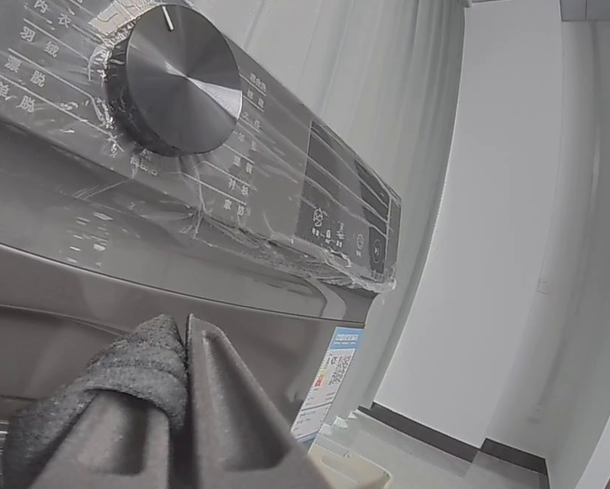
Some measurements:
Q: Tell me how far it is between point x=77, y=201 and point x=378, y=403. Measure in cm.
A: 269.6 centimetres
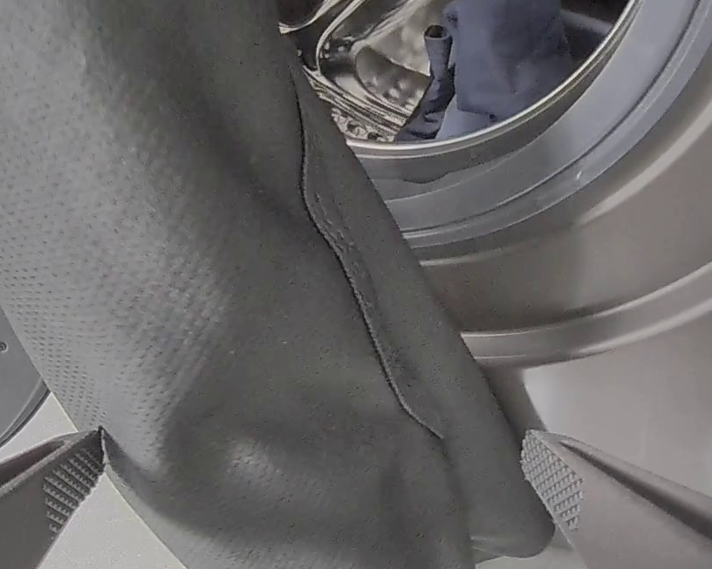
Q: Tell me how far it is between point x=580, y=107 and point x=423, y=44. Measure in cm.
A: 34.9 centimetres
